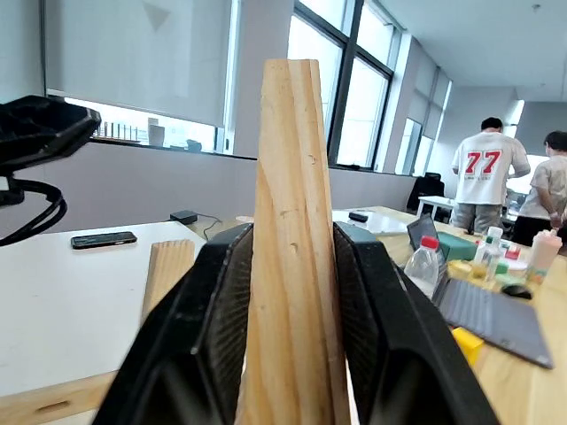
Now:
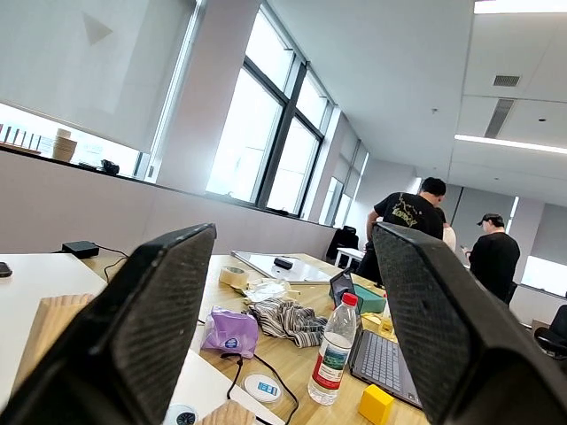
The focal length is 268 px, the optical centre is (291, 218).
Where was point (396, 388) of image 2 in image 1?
[487, 332]
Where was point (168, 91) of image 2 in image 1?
[228, 60]
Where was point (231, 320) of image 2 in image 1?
hidden
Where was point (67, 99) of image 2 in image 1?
[148, 90]
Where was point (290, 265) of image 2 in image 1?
[365, 218]
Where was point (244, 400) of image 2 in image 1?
hidden
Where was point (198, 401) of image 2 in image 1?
hidden
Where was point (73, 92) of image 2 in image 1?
[151, 82]
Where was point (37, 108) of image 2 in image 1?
[127, 103]
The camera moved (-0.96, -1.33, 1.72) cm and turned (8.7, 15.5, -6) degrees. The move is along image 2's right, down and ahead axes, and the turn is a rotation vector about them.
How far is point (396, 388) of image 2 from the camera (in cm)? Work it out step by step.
Same point in image 1: (487, 332)
Lens distortion: small
With the camera's turn undone = (487, 332) rotated by (-8.7, -15.5, 6) degrees = (389, 379)
Disparity in y = 379 - 388 = -9 px, too small to triangulate
Depth ≈ 66.6 cm
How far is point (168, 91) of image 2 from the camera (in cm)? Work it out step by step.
Same point in image 1: (228, 60)
Lens distortion: small
With the camera's turn undone = (228, 60) rotated by (-8.7, -15.5, 6) degrees = (169, 90)
Disparity in x = 169 - 168 = 1 px, too small to triangulate
Depth ≈ 214.2 cm
